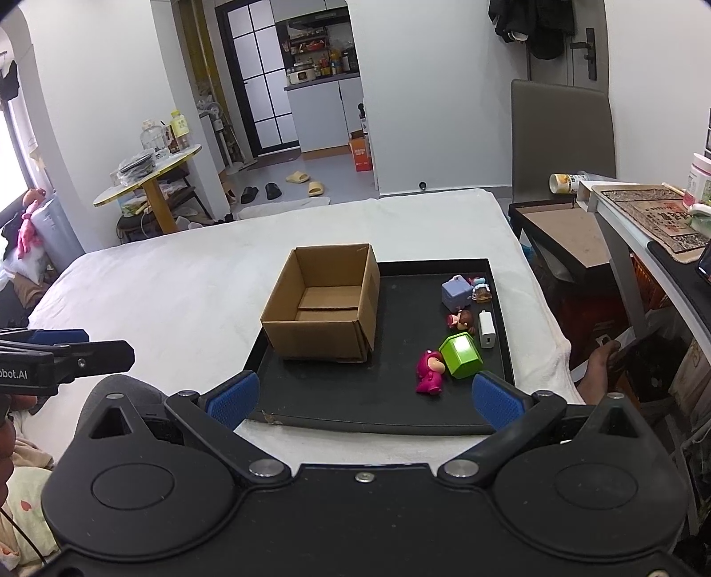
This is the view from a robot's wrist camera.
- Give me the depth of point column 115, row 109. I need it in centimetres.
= 135.8
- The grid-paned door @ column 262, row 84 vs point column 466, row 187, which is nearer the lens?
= point column 466, row 187
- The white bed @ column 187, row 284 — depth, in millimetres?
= 796
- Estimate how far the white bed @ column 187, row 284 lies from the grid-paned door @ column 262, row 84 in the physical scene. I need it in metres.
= 3.027
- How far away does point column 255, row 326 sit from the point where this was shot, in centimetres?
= 62.6
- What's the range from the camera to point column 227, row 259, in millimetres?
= 857
